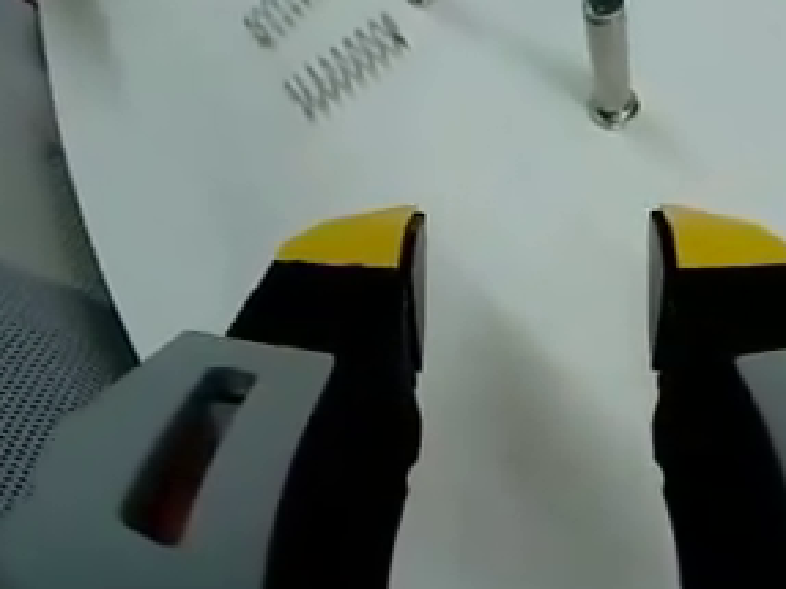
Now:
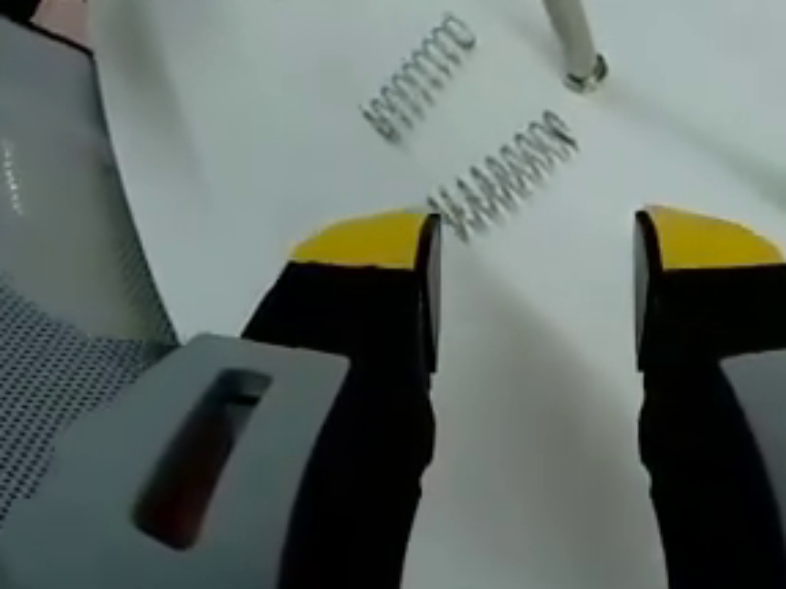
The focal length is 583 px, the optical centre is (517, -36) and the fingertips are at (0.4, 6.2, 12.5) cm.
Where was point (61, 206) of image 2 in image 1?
[5, 149]
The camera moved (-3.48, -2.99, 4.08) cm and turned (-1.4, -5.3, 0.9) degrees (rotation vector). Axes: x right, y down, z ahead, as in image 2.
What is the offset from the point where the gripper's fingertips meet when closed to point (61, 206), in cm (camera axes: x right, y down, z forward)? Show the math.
Same point in image 1: (5, 149)
Lens distortion: too large to triangulate
Estimated depth ≈ 19.5 cm
Right of the camera ≈ -21.7 cm
Down from the camera ≈ 11.5 cm
Offset = (right, down, depth) − fingertips = (-21.7, 11.5, 19.5) − (0.4, 6.2, 12.5) = (-22.1, 5.3, 7.0) cm
Would the fingertips close on that exact spot? no
